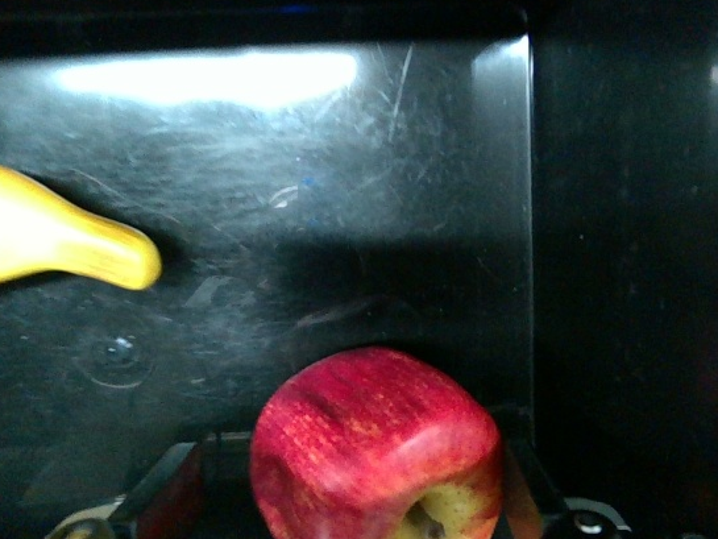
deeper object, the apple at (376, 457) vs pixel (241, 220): pixel (241, 220)
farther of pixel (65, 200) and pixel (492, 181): pixel (492, 181)
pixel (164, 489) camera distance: 13 cm
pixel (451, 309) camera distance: 19 cm
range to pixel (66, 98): 17 cm
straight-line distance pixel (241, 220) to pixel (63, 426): 10 cm
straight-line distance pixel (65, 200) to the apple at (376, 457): 12 cm
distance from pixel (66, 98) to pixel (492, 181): 14 cm
